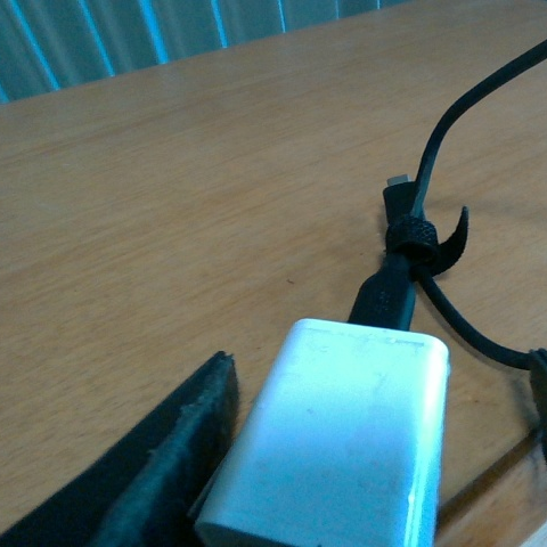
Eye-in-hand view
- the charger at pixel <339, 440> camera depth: 3.2 inches
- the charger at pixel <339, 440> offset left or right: Left 0.3 inches
